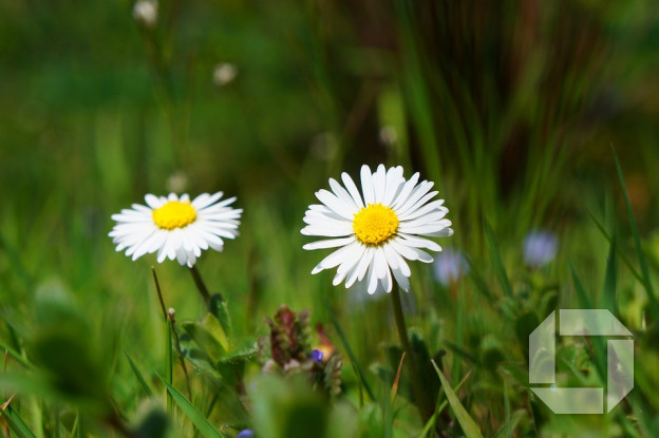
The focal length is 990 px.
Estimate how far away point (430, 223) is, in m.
0.14
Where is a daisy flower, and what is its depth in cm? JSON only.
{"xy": [376, 227], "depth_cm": 14.6}
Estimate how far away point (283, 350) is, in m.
0.15
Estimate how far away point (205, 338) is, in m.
0.16
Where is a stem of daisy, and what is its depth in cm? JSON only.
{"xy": [411, 359], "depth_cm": 14.7}
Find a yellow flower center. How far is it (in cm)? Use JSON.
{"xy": [375, 224], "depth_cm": 14.6}
